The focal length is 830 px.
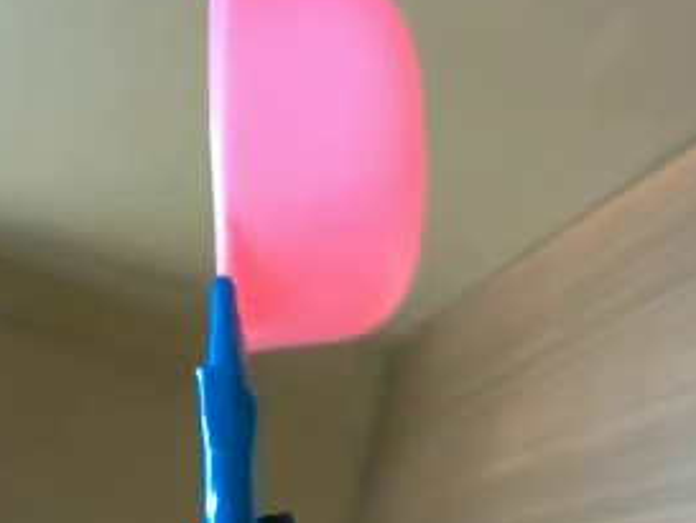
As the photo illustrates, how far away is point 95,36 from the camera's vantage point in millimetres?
599

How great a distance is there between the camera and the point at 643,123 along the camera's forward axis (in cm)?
57.9

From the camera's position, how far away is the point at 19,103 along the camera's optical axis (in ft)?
2.28

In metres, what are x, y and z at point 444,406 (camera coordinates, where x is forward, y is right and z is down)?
(0.824, 0.092, 0.144)

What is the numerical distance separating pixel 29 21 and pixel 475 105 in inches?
13.02

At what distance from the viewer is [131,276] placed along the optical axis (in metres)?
0.96

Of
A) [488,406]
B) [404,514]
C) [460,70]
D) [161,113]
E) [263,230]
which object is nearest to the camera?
[263,230]

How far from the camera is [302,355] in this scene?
0.99 m

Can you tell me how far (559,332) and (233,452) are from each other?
60.2cm

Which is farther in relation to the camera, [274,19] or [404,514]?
[404,514]

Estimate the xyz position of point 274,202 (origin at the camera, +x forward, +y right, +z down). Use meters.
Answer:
(0.137, -0.013, -0.010)

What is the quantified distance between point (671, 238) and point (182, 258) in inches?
21.08

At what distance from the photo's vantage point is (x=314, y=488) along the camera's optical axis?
943mm

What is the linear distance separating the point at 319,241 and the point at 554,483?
0.51m

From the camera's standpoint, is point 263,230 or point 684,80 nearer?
point 263,230

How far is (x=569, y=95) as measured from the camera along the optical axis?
569 millimetres

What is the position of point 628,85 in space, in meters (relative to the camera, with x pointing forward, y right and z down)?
(0.548, 0.173, -0.110)

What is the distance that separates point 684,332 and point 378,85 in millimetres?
436

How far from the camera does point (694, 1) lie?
0.48m

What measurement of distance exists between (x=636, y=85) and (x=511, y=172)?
13.2 cm

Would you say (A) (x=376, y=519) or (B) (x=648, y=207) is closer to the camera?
(B) (x=648, y=207)

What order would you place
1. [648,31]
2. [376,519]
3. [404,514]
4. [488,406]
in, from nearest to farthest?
1. [648,31]
2. [488,406]
3. [404,514]
4. [376,519]

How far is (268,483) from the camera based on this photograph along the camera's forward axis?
0.93 meters
